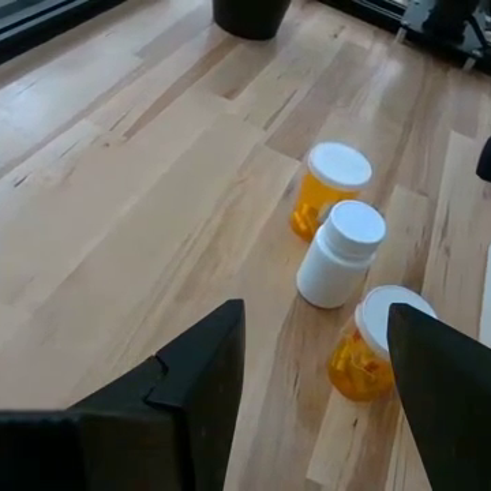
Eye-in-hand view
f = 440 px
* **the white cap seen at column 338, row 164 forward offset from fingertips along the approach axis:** 216 millimetres
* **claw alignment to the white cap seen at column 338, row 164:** right by 28 millimetres, up by 5 millimetres
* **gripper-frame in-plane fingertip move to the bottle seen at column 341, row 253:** right by 25 millimetres, down by 39 millimetres
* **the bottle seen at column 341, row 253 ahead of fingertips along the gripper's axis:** 157 millimetres
